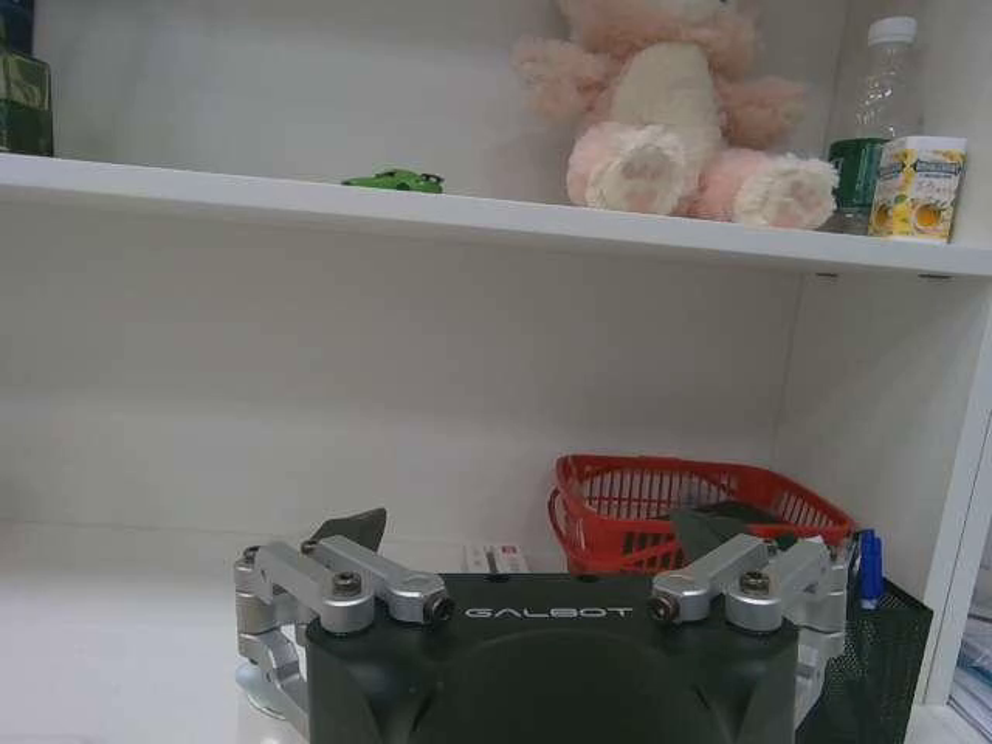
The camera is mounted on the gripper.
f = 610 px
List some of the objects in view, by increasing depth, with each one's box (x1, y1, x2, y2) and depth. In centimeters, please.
- black mesh pen holder: [797, 581, 933, 744]; 40.4 cm
- blue pen: [860, 530, 884, 609]; 44.0 cm
- yellow white carton: [870, 136, 967, 243]; 44.3 cm
- green toy car: [343, 169, 443, 194]; 45.1 cm
- clear plastic bottle: [825, 17, 922, 234]; 48.5 cm
- pink teddy bear: [515, 0, 837, 228]; 48.9 cm
- white small box: [465, 544, 529, 574]; 60.5 cm
- red plastic basket: [549, 456, 854, 574]; 66.5 cm

